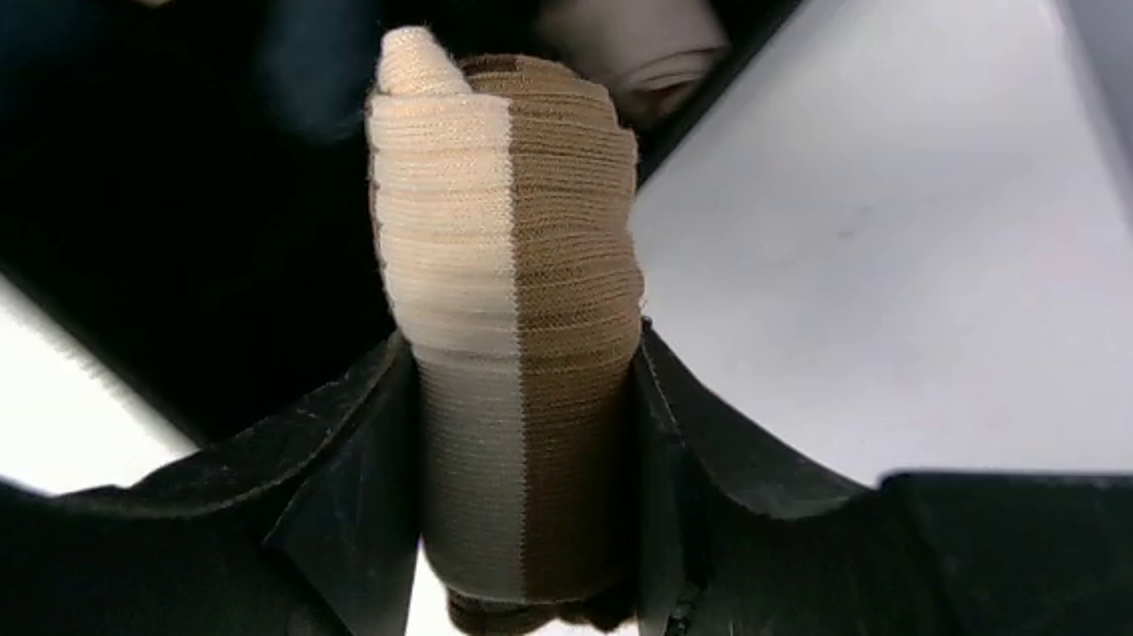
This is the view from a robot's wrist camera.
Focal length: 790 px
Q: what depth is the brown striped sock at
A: About 10.6 centimeters.
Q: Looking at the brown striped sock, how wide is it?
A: I'd say 3.5 centimeters.
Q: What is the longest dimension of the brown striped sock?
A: It's 8.9 centimeters long.
